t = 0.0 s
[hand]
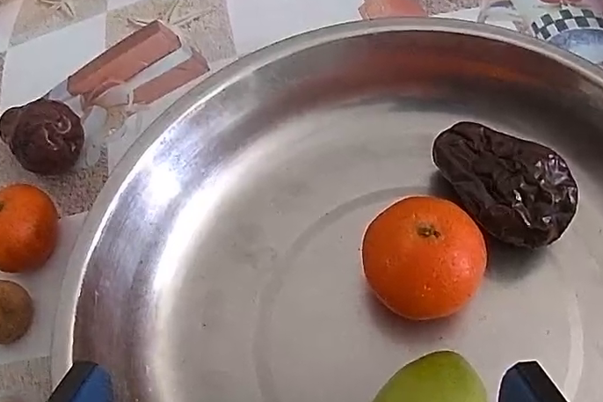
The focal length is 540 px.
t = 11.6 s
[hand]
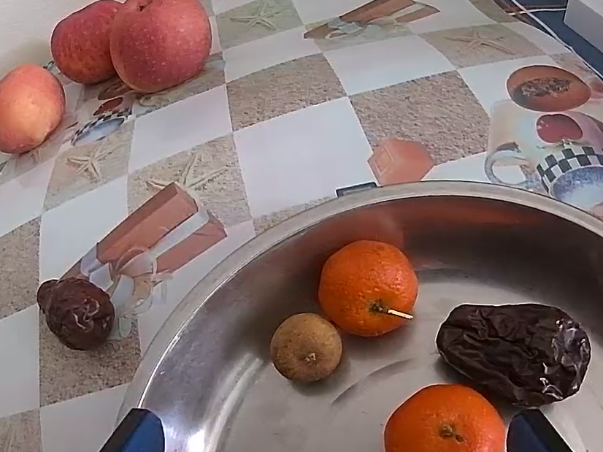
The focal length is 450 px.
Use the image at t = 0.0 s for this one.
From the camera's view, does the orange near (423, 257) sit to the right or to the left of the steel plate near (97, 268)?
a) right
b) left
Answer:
a
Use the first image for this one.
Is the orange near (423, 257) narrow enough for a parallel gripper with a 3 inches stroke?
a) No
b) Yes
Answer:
b
